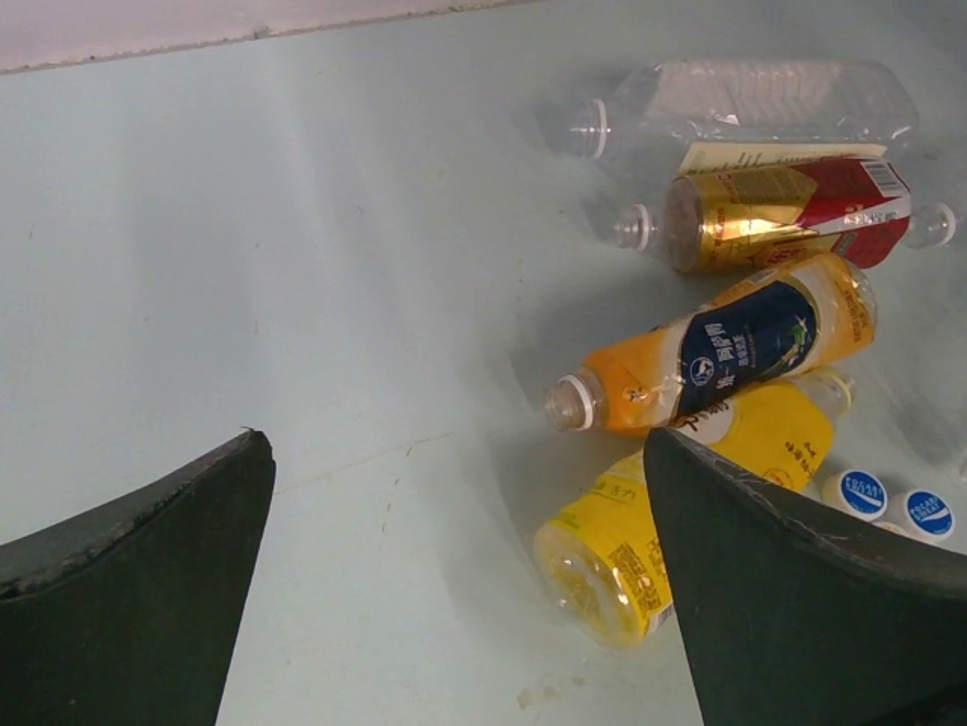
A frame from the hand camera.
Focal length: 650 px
fingers to the cap at (855, 495) forward along the tool axis ... 0.09 meters
end effector to the dark-blue label at (748, 339) axial ... 0.16 meters
measured fingertip distance to the yellow bottle at (789, 321) ... 0.29 meters
the blue label at (926, 507) distance from fingertips ... 0.34 meters
sideways alignment to the cap at (855, 495) ... right 0.22 meters
